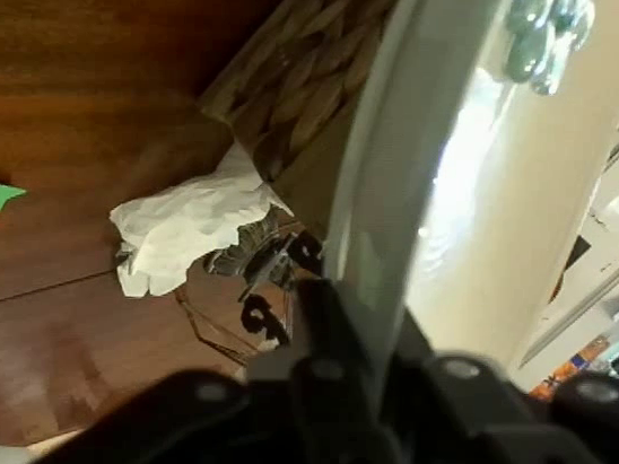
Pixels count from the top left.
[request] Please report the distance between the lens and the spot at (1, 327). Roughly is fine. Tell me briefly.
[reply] Somewhere near 526 mm.
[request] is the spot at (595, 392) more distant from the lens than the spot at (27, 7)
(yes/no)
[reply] No
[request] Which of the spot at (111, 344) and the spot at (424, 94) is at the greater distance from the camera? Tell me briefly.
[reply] The spot at (111, 344) is the farther one.
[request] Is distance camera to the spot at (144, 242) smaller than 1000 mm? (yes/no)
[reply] Yes
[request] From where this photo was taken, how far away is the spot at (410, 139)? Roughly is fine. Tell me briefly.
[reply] 137 mm, roughly.
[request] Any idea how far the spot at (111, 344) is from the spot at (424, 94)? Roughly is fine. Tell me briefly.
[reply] They're about 600 mm apart.
